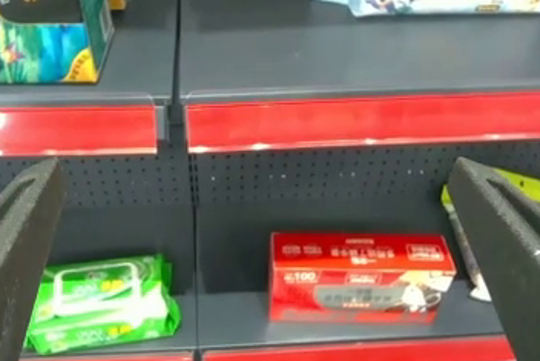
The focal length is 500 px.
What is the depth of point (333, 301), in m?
0.69
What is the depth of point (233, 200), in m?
0.93
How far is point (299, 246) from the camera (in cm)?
68.1
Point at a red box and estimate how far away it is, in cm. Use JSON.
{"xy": [361, 277], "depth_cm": 65.9}
